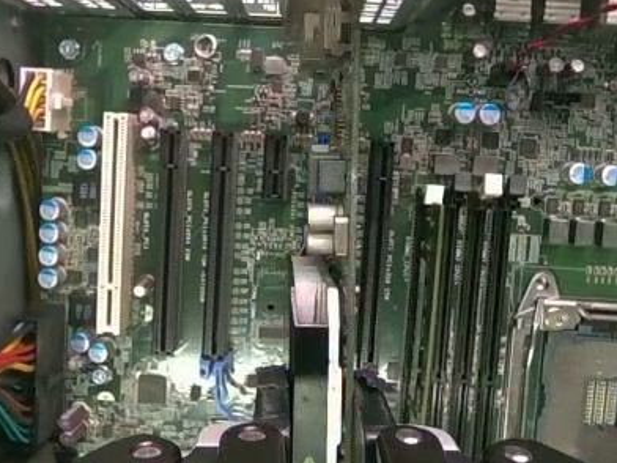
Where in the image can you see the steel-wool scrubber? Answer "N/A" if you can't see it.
N/A
Report the depth value at the spot at pixel [523, 255]. Write numbers in words.
Twenty-five centimetres.
Quick check: how far is the spot at pixel [564, 262] from the spot at pixel [469, 139]? Write numbers in words.
Six centimetres.
Straight-line distance, the spot at pixel [221, 318] to the motherboard at pixel [449, 76]? Write numbers in words. Answer "N/A" if you can't see it.
Thirteen centimetres.
